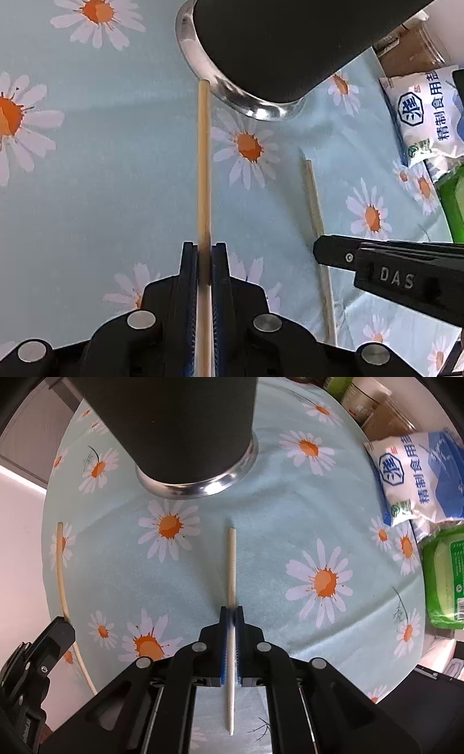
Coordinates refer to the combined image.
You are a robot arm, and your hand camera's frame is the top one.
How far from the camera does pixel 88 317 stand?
0.138 m

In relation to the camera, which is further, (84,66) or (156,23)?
(156,23)

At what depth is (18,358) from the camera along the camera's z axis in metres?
0.061

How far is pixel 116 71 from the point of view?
0.608 feet

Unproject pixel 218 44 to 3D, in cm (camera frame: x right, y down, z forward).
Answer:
(-0.8, -9.0, 20.6)

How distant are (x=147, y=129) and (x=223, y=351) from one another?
0.455 ft

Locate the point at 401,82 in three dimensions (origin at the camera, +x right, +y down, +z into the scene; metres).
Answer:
(0.197, -0.119, 0.355)

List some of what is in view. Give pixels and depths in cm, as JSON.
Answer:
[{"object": "daisy-print tablecloth", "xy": [69, 27], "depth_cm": 17.5}, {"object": "wooden chopstick", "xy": [202, 157], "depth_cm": 13.7}]

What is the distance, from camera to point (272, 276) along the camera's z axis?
0.663 feet

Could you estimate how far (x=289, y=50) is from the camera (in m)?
0.190

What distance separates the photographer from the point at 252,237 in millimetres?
202

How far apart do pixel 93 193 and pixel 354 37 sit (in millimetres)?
163

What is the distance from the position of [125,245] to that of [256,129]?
12.0 cm

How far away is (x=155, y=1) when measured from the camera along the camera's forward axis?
22.1 cm

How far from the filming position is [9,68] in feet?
0.484

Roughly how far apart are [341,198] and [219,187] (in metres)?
0.111

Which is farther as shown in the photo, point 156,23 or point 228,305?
point 156,23

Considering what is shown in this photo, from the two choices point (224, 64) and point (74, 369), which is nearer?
point (74, 369)
